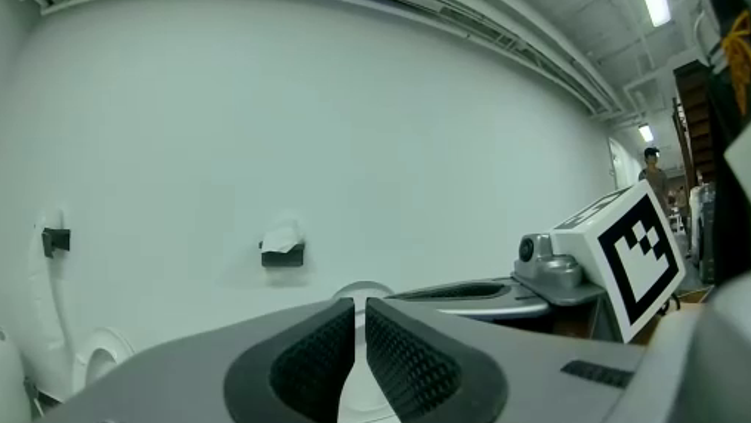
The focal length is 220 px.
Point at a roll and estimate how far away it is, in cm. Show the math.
Location: (283, 246)
Edge pixels: (263, 236), (302, 236)
Size in the image = 302 - 263 = 39 px
Physical size ~ 15.3 cm
Distance from the camera = focal length * physical size / size in the image = 220 * 15.3 / 39 = 86.3 cm
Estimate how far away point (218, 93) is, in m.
0.900
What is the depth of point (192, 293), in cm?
74.3
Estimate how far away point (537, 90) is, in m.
1.785
